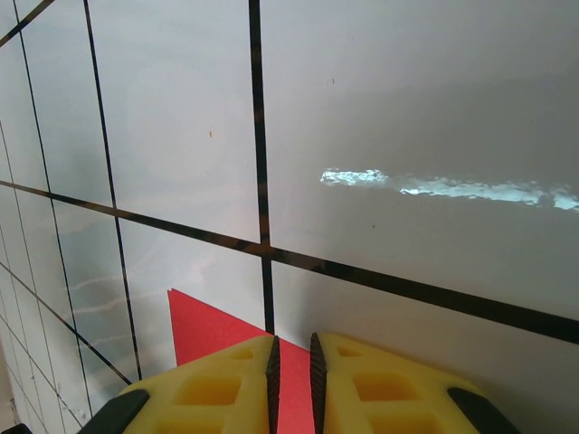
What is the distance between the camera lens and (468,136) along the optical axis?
0.200 feet

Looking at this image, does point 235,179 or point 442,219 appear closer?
point 442,219

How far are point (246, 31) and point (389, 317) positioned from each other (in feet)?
0.254

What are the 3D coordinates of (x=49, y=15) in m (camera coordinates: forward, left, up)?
(0.173, 0.117, 0.100)

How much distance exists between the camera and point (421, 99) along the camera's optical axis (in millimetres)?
65

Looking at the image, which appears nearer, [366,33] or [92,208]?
[366,33]

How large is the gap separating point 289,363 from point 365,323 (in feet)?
0.107

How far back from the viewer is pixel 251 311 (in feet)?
0.363

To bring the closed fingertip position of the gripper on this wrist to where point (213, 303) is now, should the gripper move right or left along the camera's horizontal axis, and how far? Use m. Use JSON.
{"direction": "left", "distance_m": 0.029}

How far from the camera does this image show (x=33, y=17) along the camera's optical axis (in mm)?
189

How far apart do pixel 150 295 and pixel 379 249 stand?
118 millimetres

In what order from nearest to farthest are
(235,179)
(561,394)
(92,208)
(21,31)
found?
(561,394) < (235,179) < (92,208) < (21,31)

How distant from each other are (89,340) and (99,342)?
22mm

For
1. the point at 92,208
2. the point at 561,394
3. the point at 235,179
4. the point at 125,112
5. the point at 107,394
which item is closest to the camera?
the point at 561,394

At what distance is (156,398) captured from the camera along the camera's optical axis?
6.1 centimetres

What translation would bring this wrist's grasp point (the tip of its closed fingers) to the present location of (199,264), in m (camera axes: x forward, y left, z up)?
(0.032, 0.034, 0.019)

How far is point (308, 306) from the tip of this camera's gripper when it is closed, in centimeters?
1.2

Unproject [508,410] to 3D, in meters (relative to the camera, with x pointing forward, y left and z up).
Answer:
(0.065, -0.040, -0.035)

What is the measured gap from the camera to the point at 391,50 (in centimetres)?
6.7

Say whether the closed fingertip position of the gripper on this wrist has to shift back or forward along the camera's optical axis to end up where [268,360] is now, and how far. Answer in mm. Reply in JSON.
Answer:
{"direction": "back", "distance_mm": 19}

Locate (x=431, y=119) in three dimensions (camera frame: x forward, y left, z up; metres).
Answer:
(0.064, -0.026, 0.018)

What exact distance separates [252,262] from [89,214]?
12.8cm

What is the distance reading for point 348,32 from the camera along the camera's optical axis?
72 mm

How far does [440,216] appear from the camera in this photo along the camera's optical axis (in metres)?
0.067

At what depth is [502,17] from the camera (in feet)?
0.178

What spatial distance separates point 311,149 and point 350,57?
21 millimetres

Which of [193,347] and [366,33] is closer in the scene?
[366,33]
